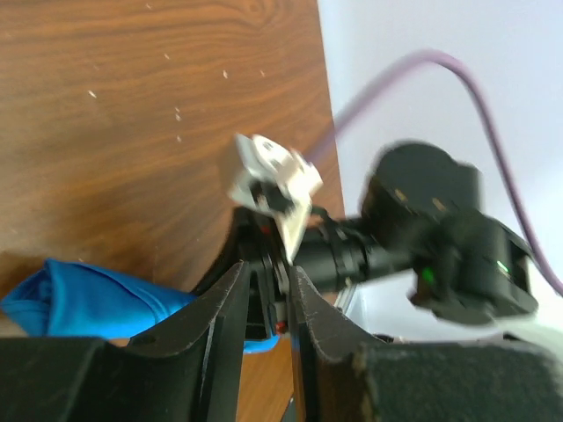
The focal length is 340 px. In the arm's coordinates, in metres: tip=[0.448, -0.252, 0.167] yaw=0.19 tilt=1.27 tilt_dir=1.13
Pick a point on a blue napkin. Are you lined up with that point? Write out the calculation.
Blue napkin: pixel (71, 299)
Spot straight below the gripper: (62, 255)
Error right in the image ≈ -0.013 m (measured in the arm's xy plane; from this camera angle, the point appears right of the landing spot)
Error up in the image ≈ -0.023 m
Image right, in the arm's axes = (cos(yaw), sin(yaw)) = (cos(0.19), sin(0.19)) = (0.982, 0.189)
Image up, in the arm's axes = (-sin(yaw), cos(yaw)) = (-0.189, 0.982)
Move = error right · image right + error up · image up = -0.013 · (0.982, 0.189) + (-0.023) · (-0.189, 0.982) = (-0.008, -0.025) m
Goal = tip + move = (0.448, -0.252) + (-0.008, -0.025) = (0.440, -0.277) m
Length of the move = √((-0.008)² + (-0.025)²) = 0.026 m
Lined up (within 0.02 m)? 0.026 ≥ 0.02, so no
